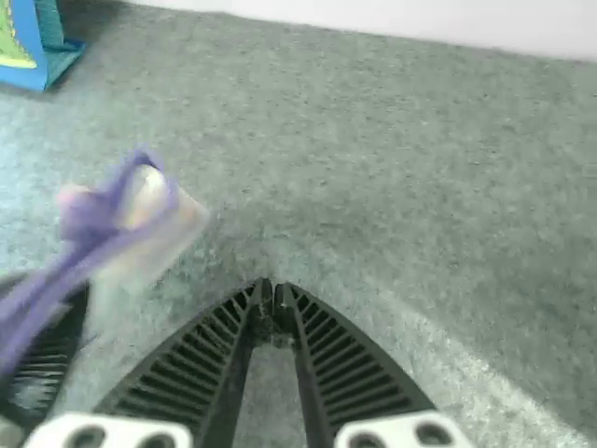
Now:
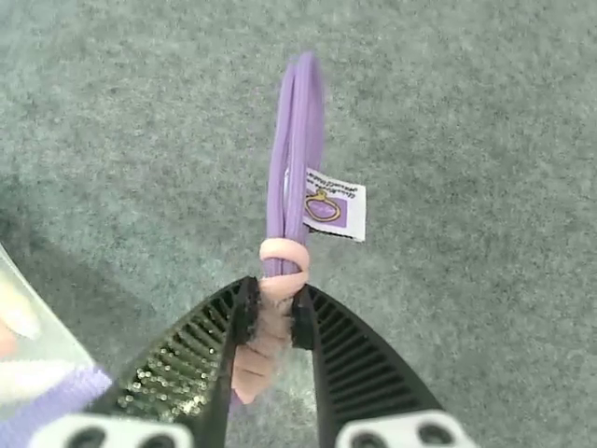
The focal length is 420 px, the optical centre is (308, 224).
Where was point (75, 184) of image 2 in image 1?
[297, 237]
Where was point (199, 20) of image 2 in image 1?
[378, 142]
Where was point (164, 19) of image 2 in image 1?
[356, 142]
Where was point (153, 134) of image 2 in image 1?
[348, 208]
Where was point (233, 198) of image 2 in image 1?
[401, 249]
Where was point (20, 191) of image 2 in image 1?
[263, 241]
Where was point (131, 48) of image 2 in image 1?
[335, 158]
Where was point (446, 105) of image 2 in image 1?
[559, 189]
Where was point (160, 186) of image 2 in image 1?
[352, 240]
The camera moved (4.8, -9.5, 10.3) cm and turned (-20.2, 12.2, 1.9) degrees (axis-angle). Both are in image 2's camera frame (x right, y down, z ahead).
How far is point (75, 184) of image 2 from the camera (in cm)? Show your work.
In image 1: (297, 237)
Lens distortion: small
Without the rotation = (297, 237) rotated by (20.2, -12.2, -1.9) degrees = (199, 84)
Shift in x = 199 − 75 = 124 px
Pixels from centre = 199 − 308 = -109 px
Depth = (focal length × move right − pixels from centre × move ahead) / shift = (420 × 4.8 − (-109) × 10.3) / 124 = (2016 − (-1122.7)) / 124 = 3138.7 / 124 = 25.3 cm
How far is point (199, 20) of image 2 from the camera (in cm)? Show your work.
In image 1: (378, 142)
Lens distortion: small
Without the rotation = (378, 142) rotated by (20.2, -12.2, -1.9) degrees = (285, -30)
Shift in x = 285 − 199 = 86 px
Pixels from centre = 285 − 308 = -23 px
Depth = (focal length × move right − pixels from centre × move ahead) / shift = (420 × 4.8 − (-23) × 10.3) / 86 = (2016 − (-236.9)) / 86 = 2252.9 / 86 = 26.2 cm
